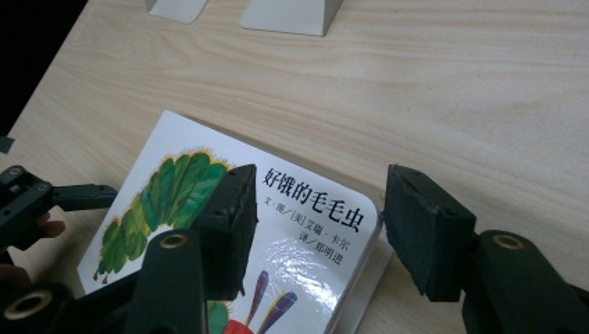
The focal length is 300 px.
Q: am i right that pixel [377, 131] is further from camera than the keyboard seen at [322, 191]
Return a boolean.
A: not found
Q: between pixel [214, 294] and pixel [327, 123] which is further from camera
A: pixel [327, 123]
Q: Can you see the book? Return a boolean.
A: true
